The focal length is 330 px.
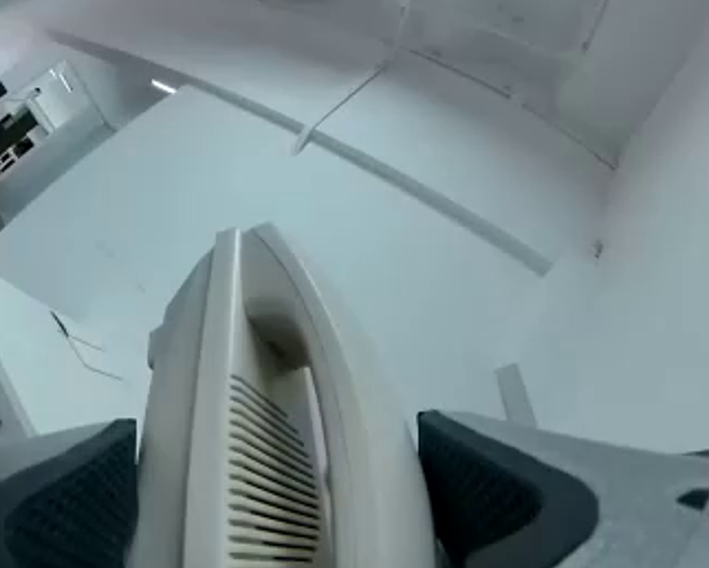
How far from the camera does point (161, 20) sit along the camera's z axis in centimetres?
222.2

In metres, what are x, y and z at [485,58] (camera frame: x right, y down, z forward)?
(0.881, -1.381, 1.830)

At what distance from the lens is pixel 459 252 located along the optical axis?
139.6 cm

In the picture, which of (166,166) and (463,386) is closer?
(463,386)

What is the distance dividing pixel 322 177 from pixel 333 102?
1.698ft

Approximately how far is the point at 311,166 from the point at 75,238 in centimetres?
122.9

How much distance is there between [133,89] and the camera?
3480 millimetres

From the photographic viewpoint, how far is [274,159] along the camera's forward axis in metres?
1.538

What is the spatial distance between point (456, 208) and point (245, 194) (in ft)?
3.098

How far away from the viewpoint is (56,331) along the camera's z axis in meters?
0.806

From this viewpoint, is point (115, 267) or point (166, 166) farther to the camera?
point (166, 166)

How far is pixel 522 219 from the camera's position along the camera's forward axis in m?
1.424

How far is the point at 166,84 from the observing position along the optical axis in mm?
1997

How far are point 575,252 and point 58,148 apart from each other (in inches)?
258.72

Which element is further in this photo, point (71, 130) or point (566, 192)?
point (71, 130)

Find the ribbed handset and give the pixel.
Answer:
(278, 516)

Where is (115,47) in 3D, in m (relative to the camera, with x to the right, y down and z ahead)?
(-2.002, -2.102, 2.005)

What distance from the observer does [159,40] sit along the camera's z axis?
2022mm
